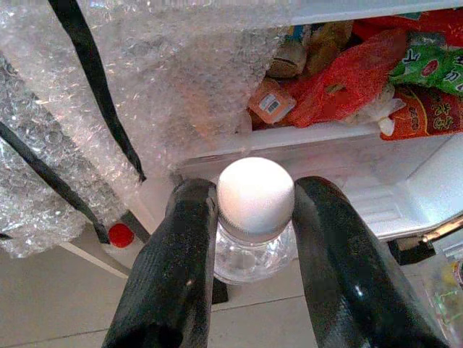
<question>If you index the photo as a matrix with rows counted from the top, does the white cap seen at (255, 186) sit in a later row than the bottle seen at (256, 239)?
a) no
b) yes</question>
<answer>a)</answer>
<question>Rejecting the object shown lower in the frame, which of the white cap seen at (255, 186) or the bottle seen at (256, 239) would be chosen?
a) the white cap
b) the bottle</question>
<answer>a)</answer>
